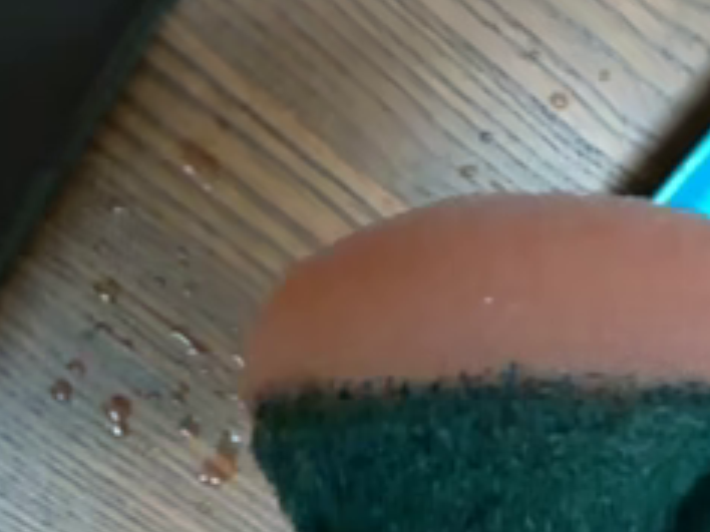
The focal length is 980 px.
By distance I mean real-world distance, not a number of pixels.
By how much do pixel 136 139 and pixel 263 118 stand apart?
0.029 m

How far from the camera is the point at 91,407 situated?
251 millimetres

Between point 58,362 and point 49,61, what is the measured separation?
0.230ft

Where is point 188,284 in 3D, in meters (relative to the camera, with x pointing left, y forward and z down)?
(0.039, 0.245, 0.005)

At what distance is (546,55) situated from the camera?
235mm

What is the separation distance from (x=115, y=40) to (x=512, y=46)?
0.089 metres

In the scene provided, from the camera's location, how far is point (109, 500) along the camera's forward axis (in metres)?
0.255

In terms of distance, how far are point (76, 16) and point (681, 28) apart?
139mm

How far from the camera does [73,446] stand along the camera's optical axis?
253mm

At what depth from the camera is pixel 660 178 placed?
240 mm

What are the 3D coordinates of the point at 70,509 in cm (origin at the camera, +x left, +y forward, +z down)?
(6.9, 25.6, 6.1)

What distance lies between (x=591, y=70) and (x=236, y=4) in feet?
0.276

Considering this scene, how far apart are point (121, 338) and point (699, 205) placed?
14.6cm

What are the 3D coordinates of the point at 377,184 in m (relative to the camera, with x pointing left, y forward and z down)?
(-0.006, 0.240, -0.019)

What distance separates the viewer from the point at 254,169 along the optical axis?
0.787ft

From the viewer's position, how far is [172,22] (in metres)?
0.234

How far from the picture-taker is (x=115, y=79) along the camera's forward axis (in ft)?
0.768

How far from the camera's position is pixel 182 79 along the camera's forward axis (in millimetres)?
236
